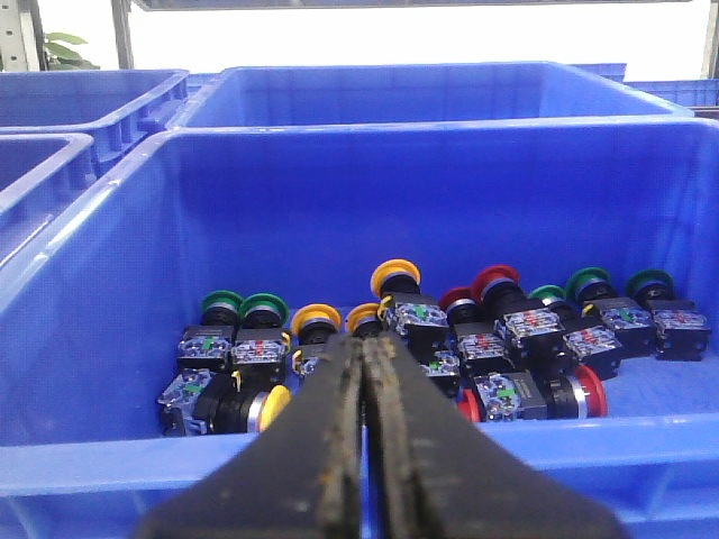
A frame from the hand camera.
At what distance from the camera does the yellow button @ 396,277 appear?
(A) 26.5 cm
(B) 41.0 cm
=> B
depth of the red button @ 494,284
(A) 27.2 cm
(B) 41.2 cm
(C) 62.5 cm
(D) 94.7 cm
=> B
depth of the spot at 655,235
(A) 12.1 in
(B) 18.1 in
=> B
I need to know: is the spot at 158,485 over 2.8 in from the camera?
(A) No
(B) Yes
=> B
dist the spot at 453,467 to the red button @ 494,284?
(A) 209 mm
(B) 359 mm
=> B
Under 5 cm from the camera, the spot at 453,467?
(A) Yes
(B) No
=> B
